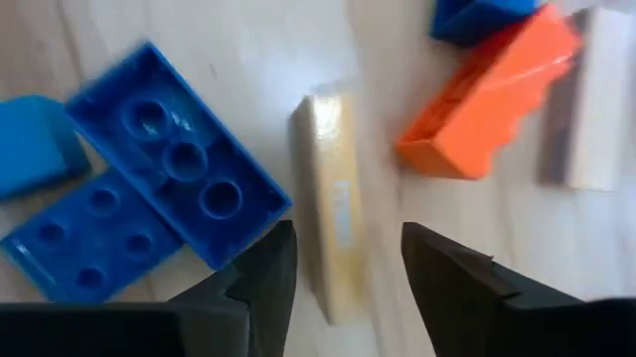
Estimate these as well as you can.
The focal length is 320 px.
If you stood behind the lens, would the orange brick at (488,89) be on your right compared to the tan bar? Yes.
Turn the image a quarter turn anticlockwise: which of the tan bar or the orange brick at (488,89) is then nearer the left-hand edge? The orange brick.
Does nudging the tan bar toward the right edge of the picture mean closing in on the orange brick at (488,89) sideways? Yes.
